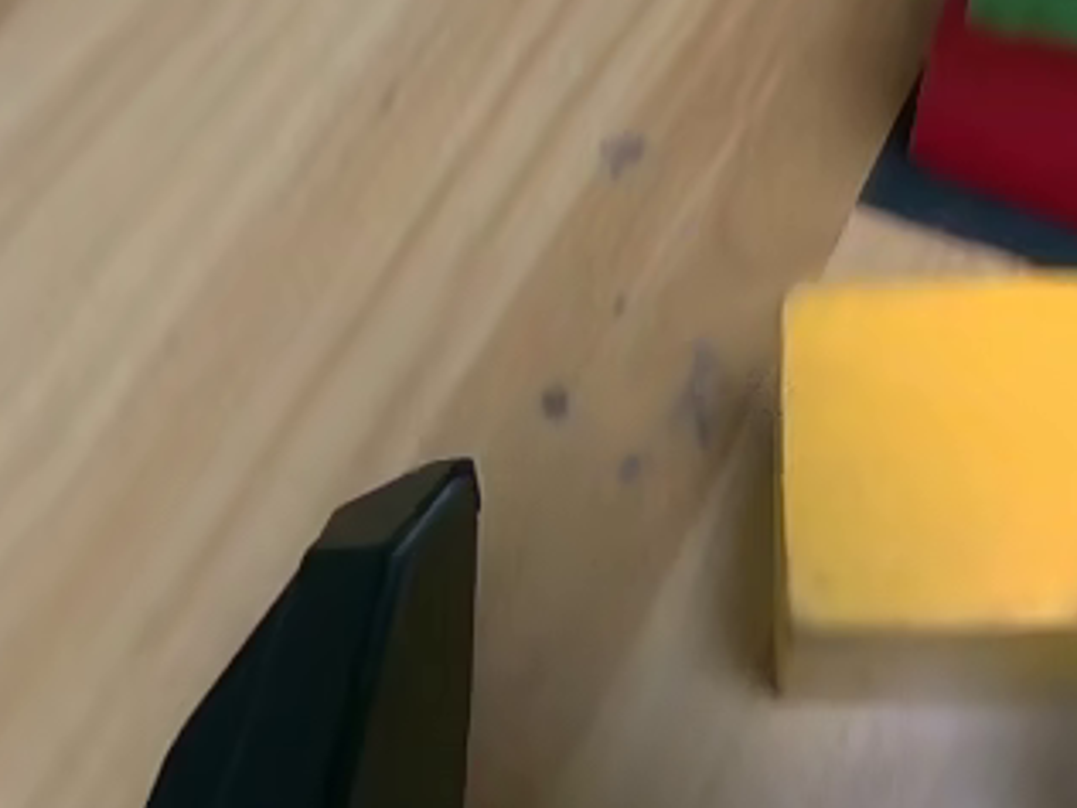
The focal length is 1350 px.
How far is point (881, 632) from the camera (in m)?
0.13
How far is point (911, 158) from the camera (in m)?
0.19
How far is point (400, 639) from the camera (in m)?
0.09
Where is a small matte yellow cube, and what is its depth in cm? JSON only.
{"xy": [969, 523], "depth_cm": 13.1}
